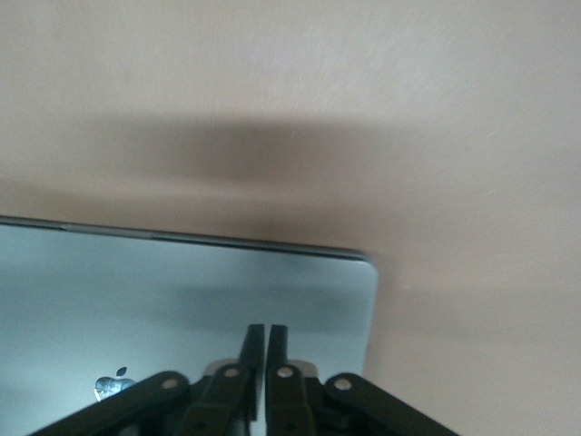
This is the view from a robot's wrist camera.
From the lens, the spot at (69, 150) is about 192 millimetres away.
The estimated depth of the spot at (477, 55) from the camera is 166 millimetres.
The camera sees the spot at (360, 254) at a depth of 195 millimetres.
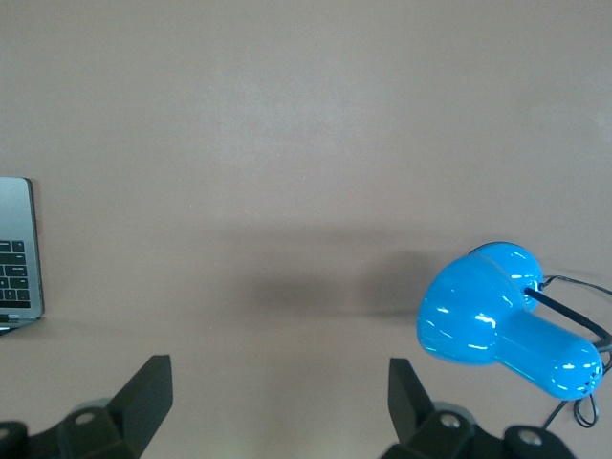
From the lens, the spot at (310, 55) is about 509 millimetres away.
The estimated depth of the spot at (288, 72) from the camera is 512 millimetres.
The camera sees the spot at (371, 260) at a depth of 563 millimetres.
